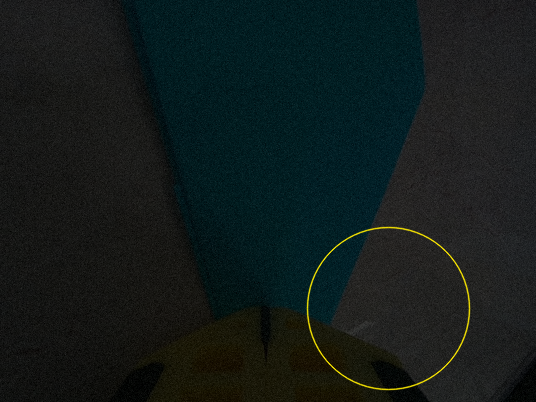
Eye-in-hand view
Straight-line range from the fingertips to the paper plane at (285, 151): 0.049 m.
